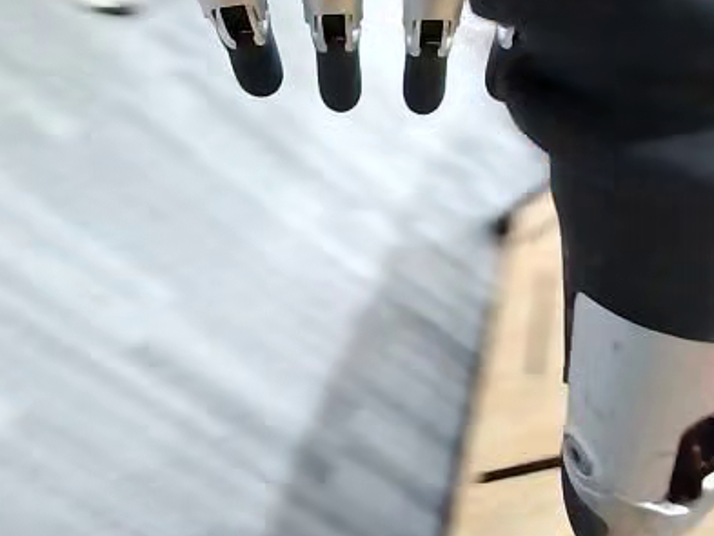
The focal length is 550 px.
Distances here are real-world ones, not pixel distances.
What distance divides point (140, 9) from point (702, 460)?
0.86 m

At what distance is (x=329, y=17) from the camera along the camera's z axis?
148 millimetres

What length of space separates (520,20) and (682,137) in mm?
25

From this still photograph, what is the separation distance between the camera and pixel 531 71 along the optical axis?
73 millimetres

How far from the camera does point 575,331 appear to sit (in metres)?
0.10

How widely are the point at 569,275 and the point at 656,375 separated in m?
0.02

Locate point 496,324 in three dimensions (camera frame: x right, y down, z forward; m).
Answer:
(0.222, 0.088, 0.853)

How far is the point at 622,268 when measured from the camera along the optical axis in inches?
3.19

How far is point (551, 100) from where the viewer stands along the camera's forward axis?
71 mm

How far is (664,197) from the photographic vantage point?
68 millimetres

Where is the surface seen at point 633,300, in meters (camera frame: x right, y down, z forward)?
(0.044, 0.005, 0.084)

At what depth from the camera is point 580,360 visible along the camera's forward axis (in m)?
0.10

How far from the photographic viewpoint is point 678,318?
81 millimetres

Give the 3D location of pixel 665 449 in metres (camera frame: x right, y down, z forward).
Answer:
(0.057, 0.033, 0.099)

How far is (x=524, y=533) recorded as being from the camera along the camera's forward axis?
0.55 meters
